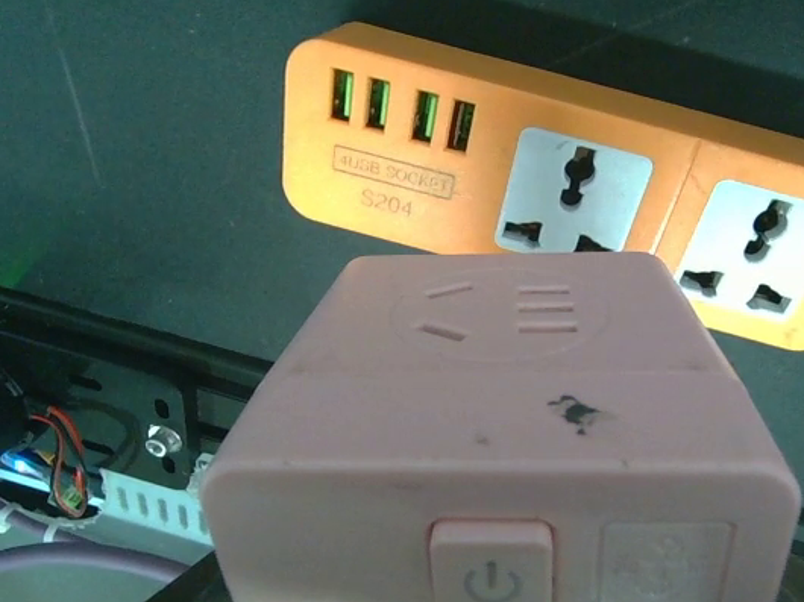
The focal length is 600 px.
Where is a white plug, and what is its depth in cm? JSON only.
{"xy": [504, 475], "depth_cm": 6.1}
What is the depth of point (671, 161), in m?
0.145
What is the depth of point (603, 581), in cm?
6.7
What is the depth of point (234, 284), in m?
0.225
